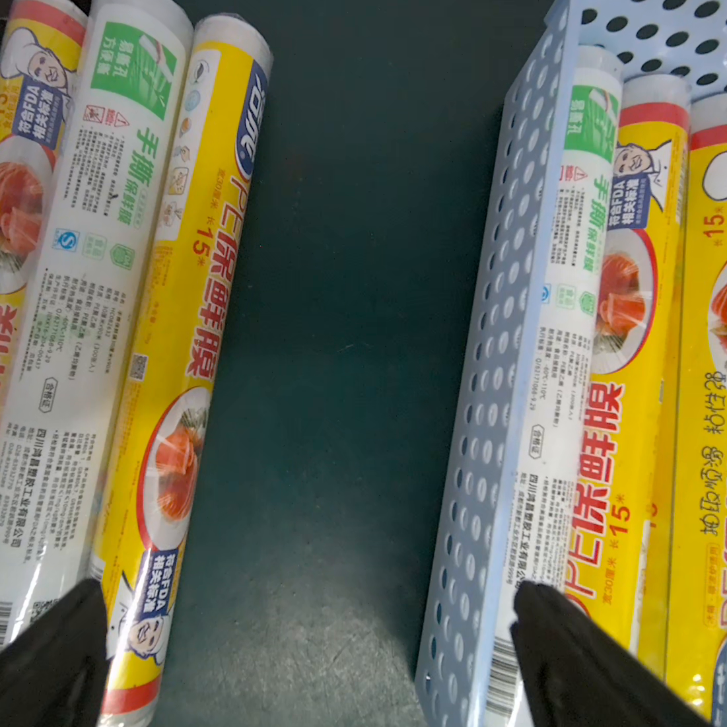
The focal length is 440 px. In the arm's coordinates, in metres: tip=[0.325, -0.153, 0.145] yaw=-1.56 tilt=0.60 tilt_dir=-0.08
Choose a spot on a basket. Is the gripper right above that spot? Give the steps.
Basket: pixel (687, 25)
Spot straight below the gripper: (301, 499)
Offset right in the picture ≈ 0.161 m
Offset up in the picture ≈ 0.193 m
Picture right, in the arm's axes = (cos(yaw), sin(yaw)) = (cos(-1.56), sin(-1.56)) = (0.011, -1.000)
Picture up, in the arm's axes = (-sin(yaw), cos(yaw)) = (1.000, 0.011)
Move = offset right * picture right + offset up * picture up = 0.161 * (0.011, -1.000) + 0.193 * (1.000, 0.011) = (0.195, -0.159) m
New position = tip + move = (0.325, -0.153) + (0.195, -0.159) = (0.520, -0.312) m
Length of the move = sqrt(0.195^2 + (-0.159)^2) = 0.252 m
Lined up (within 0.02 m)? 0.252 >= 0.02, so no
